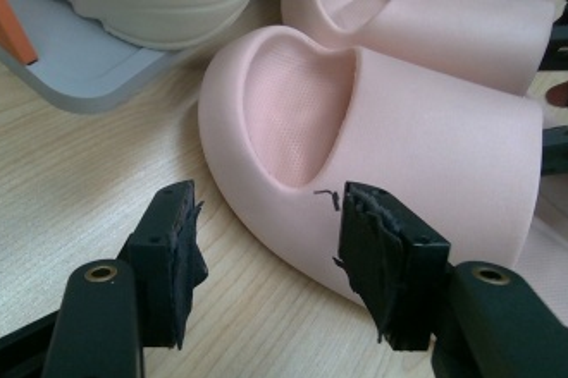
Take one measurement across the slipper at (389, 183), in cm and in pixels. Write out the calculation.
True size: about 13.2 cm
Endpoints: (200, 125), (529, 227)
Size in the image = sqrt((529 - 200)^2 + (227 - 125)^2) = 344 px
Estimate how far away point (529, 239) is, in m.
0.243
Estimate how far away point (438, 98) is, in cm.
15.0
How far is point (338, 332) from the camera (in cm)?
17.3
